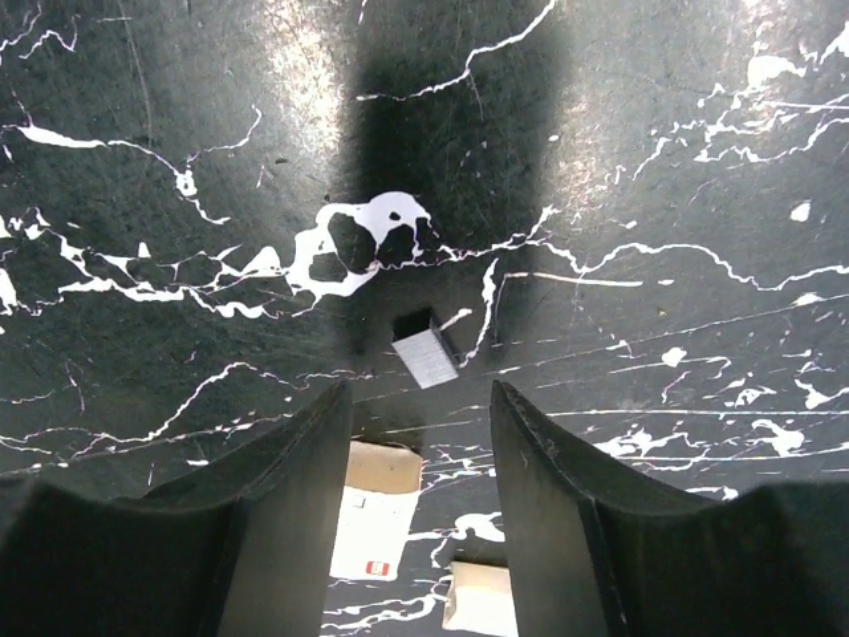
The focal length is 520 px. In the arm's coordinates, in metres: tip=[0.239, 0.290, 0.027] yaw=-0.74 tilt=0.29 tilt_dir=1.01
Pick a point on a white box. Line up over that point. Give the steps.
White box: pixel (381, 491)
Where the gripper would land: (421, 380)
Error right in the image ≈ -0.012 m
Error up in the image ≈ -0.037 m
Image right, in the arm's axes = (cos(yaw), sin(yaw)) = (cos(-0.74), sin(-0.74)) = (0.738, -0.674)
Image up, in the arm's axes = (-sin(yaw), cos(yaw)) = (0.674, 0.738)
Move = error right × image right + error up × image up = -0.012 × (0.738, -0.674) + (-0.037) × (0.674, 0.738) = (-0.034, -0.019) m
Target = tip + move = (0.239, 0.290) + (-0.034, -0.019) = (0.205, 0.271) m
Length of the move = √((-0.034)² + (-0.019)²) = 0.039 m
Lined up to begin with (within 0.02 m)? 0.039 ≥ 0.02, so no
